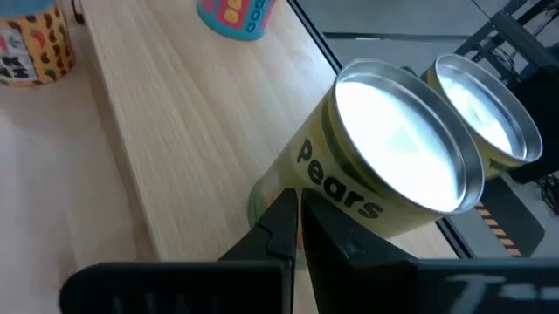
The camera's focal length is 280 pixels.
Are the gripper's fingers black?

Yes, the gripper's fingers are black.

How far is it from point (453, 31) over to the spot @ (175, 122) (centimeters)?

366.3 centimeters

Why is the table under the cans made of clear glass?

The table isn't clear glass; it has a pale, wood-look surface.

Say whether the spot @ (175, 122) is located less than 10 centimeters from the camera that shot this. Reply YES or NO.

NO

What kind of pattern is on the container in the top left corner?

It has dark spots on an orange-yellow background, along with a pale panel bearing a picture.

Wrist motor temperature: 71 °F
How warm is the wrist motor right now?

The wrist motor is at 71 °F.

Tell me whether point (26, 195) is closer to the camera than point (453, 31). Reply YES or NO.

YES

